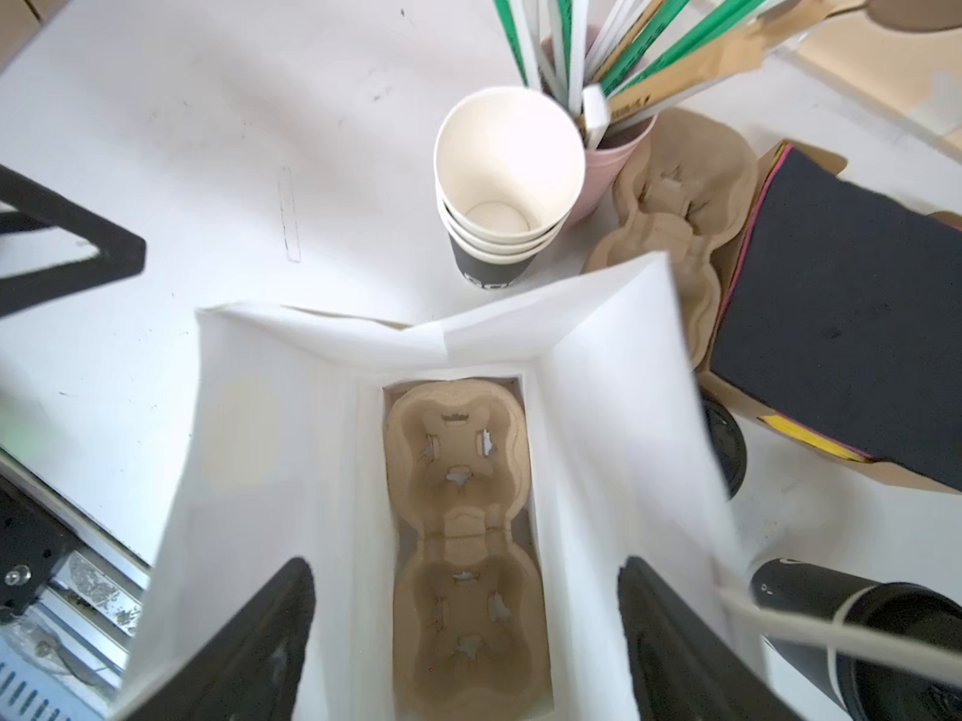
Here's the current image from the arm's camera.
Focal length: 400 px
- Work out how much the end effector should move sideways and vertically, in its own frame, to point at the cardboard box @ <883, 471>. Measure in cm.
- It's 34.0 cm right and 13.8 cm down in the gripper's frame.
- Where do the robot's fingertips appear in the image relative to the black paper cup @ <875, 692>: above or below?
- The robot's fingertips appear above the black paper cup @ <875, 692> in the image.
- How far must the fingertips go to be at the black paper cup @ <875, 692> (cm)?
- Distance is 28.1 cm.
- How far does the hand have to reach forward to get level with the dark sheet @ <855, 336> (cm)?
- 23.3 cm.
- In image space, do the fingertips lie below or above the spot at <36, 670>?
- In the image, the fingertips are above the spot at <36, 670>.
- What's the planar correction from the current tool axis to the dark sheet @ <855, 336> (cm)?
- In gripper coordinates, pointing the fingers straight at the dark sheet @ <855, 336> calls for a shift of 31.1 cm right and 4.4 cm down.
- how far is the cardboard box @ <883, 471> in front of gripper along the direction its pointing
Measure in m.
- Approximately 0.193 m.
